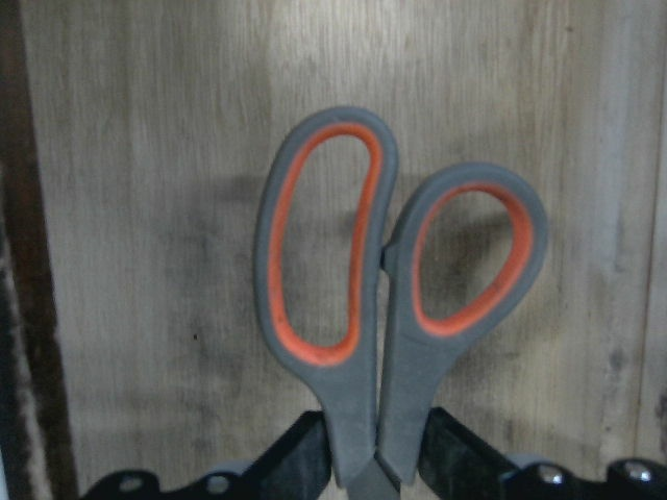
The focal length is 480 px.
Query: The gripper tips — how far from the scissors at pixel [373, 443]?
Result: 1.9 centimetres.
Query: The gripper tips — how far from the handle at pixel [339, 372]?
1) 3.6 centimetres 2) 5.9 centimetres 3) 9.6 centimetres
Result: 1
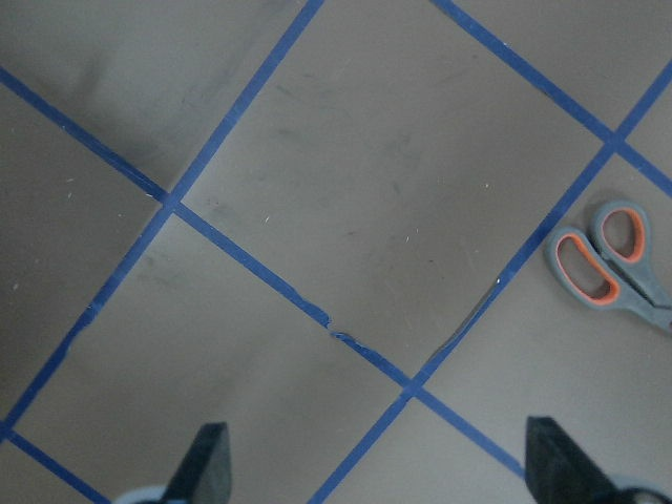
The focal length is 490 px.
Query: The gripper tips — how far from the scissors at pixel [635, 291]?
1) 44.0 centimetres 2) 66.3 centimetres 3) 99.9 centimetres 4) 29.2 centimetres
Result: 4
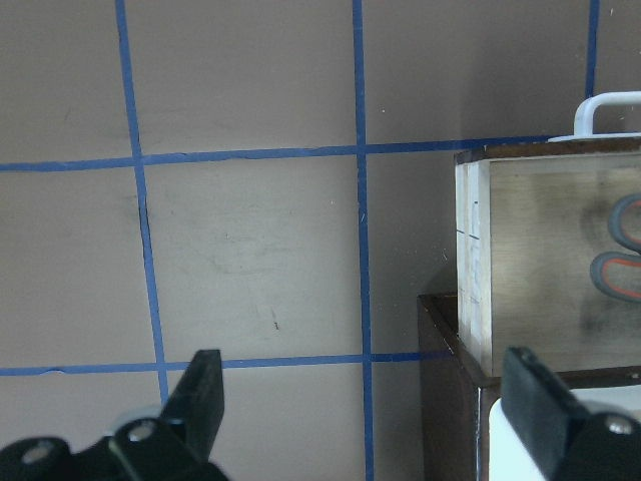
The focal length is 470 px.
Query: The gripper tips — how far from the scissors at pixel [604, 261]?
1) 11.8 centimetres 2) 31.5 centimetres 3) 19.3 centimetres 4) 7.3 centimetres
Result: 2
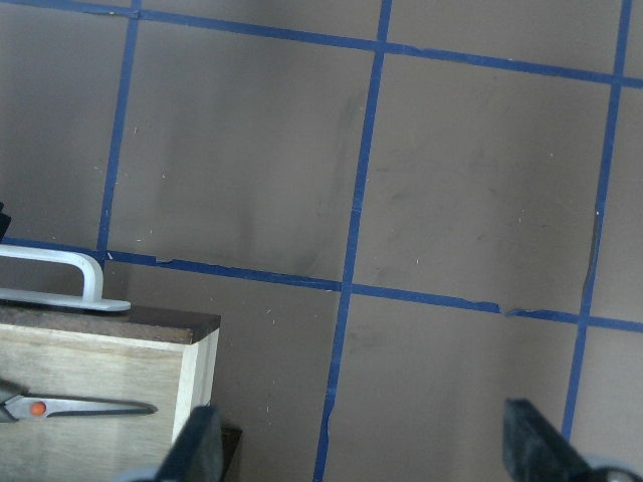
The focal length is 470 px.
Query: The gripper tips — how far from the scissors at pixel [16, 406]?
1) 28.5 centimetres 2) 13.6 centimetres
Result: 1
